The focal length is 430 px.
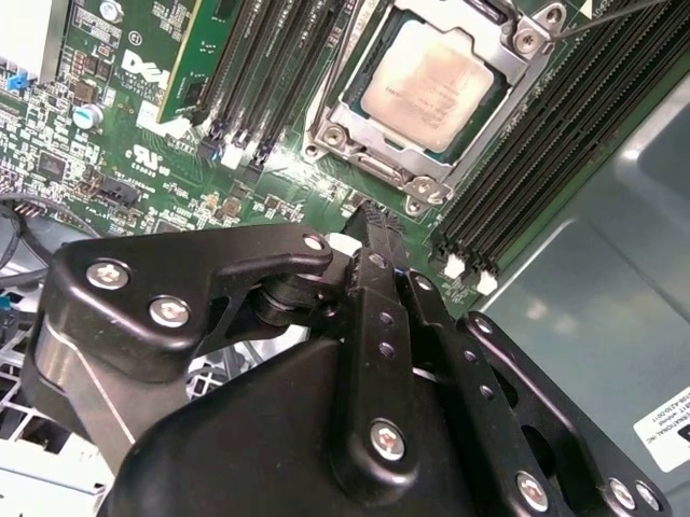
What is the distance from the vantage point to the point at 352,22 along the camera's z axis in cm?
16.3

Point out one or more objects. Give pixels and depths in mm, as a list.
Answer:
- cpu cover (497, 124): 183 mm
- thin metal rod (610, 16): 139 mm

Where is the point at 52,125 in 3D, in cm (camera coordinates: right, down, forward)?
(-12.8, -5.8, 18.7)

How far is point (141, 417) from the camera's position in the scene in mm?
62

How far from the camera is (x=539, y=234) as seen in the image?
21.2 cm

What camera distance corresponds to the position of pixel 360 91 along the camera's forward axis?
17.3 cm

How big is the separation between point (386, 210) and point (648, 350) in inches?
4.65

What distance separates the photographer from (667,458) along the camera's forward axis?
0.406 ft

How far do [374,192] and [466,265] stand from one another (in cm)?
5.8

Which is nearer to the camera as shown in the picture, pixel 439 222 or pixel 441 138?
pixel 441 138

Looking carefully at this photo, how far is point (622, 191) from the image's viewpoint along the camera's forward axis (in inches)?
7.13

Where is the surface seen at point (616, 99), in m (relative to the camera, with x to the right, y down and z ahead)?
(0.115, -0.066, 0.178)

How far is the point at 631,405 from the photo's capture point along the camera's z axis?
0.14m

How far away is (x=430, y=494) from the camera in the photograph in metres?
0.06

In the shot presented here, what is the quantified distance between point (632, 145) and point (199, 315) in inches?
7.85

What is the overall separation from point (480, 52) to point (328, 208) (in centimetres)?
9.3

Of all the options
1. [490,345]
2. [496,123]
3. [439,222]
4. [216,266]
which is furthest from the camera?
[439,222]
